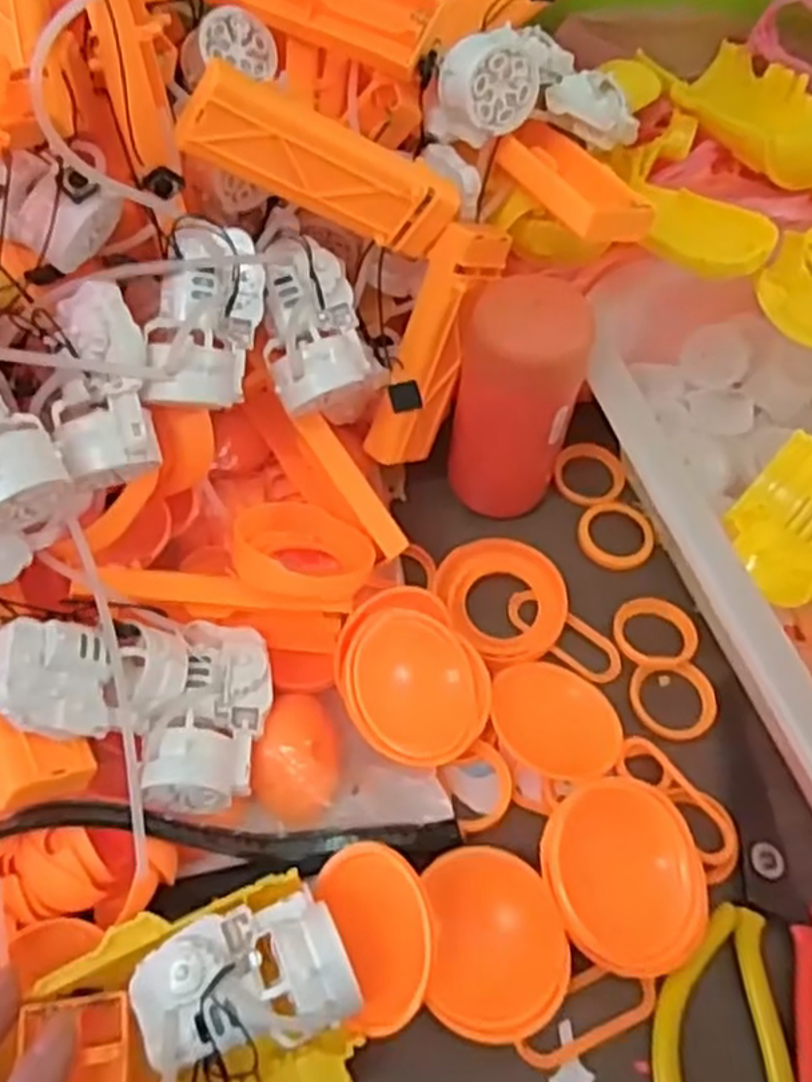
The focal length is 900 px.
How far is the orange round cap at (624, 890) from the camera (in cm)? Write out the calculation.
Endpoints: (624, 776), (624, 977)
True size ≈ 7.2 cm
Size in pixels = 977 - 776 = 201 px
Distance = focal length · true size / size in pixels = 900 · 7.2 / 201 = 32.2 cm
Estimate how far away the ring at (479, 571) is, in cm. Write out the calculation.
Endpoints: (432, 590), (566, 590)
True size ≈ 6.1 cm
Size in pixels = 566 - 432 = 134 px
Distance = focal length · true size / size in pixels = 900 · 6.1 / 134 = 41.0 cm
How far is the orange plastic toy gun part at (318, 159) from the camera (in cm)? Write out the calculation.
Endpoints: (187, 99), (447, 225)
True size ≈ 10.9 cm
Size in pixels = √((447 - 187)² + (225 - 99)²) = 289 px
Distance = focal length · true size / size in pixels = 900 · 10.9 / 289 = 33.9 cm
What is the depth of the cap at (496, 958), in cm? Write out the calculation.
Endpoints: (495, 847), (495, 1046)
True size ≈ 7.0 cm
Size in pixels = 1046 - 847 = 199 px
Distance = focal length · true size / size in pixels = 900 · 7.0 / 199 = 31.7 cm
